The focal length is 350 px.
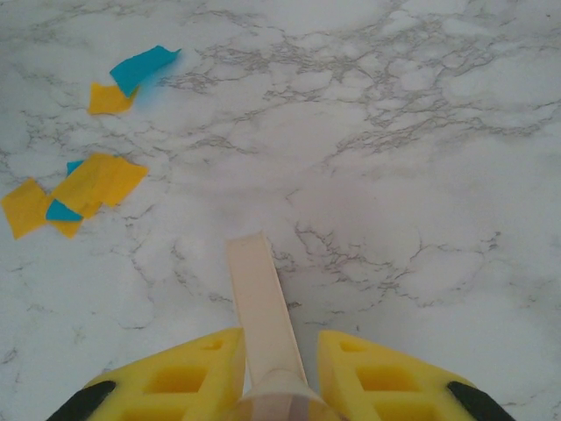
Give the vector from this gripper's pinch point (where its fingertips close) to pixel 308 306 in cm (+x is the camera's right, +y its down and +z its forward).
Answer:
(1.9, 3.1, 15.5)

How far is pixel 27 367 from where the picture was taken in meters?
0.263

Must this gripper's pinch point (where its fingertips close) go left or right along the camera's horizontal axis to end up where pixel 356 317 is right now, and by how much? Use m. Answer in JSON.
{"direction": "right", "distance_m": 0.052}

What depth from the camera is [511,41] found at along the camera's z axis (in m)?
0.304

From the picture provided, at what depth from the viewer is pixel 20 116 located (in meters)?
0.366

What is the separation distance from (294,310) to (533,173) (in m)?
0.207

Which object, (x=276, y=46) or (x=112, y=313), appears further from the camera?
(x=276, y=46)

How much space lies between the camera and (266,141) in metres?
0.305

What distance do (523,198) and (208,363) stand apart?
10.58 inches

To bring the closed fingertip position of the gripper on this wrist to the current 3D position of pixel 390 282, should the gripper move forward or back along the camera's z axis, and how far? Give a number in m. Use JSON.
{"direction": "forward", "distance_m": 0.152}

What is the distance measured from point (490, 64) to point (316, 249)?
225 mm

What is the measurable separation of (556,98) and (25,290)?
466 mm

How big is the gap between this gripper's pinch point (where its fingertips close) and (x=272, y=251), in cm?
17.4

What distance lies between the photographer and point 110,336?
0.860ft

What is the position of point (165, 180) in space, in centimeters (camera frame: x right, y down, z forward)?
(-10.2, -2.9, 30.7)

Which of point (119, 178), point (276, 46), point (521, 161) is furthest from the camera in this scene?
point (276, 46)

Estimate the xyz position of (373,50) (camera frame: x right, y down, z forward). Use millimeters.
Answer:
(89, -154, 324)

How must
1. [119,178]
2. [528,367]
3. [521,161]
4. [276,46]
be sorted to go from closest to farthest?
[528,367]
[521,161]
[119,178]
[276,46]

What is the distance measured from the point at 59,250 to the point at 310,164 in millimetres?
230

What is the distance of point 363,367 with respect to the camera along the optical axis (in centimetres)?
7.0

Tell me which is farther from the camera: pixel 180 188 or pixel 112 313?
pixel 180 188

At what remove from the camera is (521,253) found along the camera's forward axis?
239 mm

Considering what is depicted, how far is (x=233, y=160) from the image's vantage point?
0.303 meters

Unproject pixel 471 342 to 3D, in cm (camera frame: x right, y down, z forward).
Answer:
(12.5, 8.4, 22.3)

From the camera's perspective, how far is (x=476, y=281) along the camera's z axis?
0.236 metres

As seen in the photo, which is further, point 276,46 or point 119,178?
point 276,46

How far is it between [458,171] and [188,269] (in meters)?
0.225
